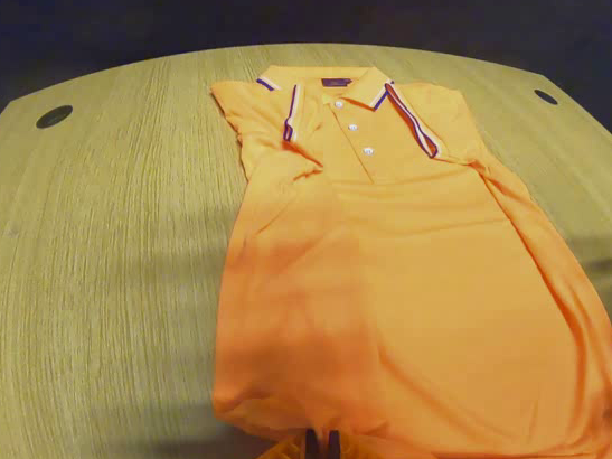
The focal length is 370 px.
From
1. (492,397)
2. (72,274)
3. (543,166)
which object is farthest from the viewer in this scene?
(543,166)

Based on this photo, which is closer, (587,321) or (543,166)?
(587,321)

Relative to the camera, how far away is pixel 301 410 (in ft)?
0.590

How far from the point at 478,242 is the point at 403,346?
0.133 m

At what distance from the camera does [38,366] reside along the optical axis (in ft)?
0.629

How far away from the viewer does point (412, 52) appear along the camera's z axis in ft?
1.976

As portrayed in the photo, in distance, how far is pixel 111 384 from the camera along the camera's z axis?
0.631 ft

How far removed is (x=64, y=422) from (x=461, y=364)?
282mm

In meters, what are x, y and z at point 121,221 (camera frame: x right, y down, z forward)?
(-0.160, -0.014, 0.283)

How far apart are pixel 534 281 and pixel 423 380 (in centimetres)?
14.8

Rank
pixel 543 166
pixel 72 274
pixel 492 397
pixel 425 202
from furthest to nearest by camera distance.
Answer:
pixel 543 166
pixel 425 202
pixel 72 274
pixel 492 397

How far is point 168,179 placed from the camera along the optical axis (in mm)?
318

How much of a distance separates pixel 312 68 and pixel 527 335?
465 mm

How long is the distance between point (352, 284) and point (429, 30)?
621 mm

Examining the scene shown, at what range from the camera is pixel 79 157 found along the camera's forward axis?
1.129 feet

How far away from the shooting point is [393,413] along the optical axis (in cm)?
18.8

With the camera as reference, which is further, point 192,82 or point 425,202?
point 192,82

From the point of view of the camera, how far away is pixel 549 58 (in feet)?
2.026

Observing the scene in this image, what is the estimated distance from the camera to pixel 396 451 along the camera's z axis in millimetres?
170

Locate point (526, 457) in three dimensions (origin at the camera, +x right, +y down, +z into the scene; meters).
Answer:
(0.151, 0.167, 0.160)

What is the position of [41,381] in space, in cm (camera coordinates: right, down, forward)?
(-19.5, 11.2, 18.5)

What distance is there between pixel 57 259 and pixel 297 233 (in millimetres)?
208

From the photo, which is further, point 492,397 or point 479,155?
point 479,155
